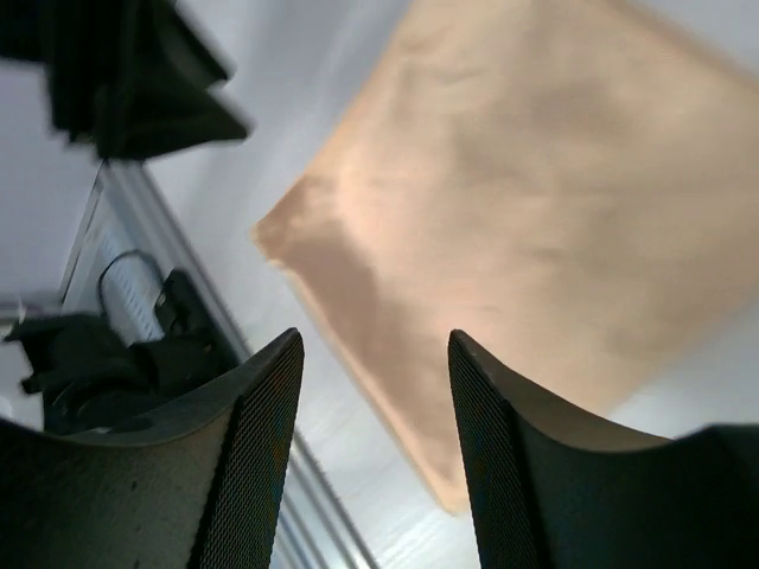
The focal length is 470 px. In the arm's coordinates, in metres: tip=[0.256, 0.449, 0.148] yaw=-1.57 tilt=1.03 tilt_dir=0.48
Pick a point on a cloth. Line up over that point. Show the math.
Cloth: at (534, 184)
Going straight down, the gripper lands at: (521, 316)
Error right in the image ≈ 0.007 m
Error up in the image ≈ 0.070 m
Image right, in the arm's axes = (cos(yaw), sin(yaw)) = (cos(-1.57), sin(-1.57)) = (0.001, -1.000)
Image up, in the arm's axes = (-sin(yaw), cos(yaw)) = (1.000, 0.001)
Move = error right * image right + error up * image up = 0.007 * (0.001, -1.000) + 0.070 * (1.000, 0.001) = (0.070, -0.007) m
New position = tip + move = (0.256, 0.449) + (0.070, -0.007) = (0.326, 0.442) m
Distance to move = sqrt(0.070^2 + (-0.007)^2) = 0.070 m
Lined up before the move (within 0.02 m)? 0.070 >= 0.02, so no
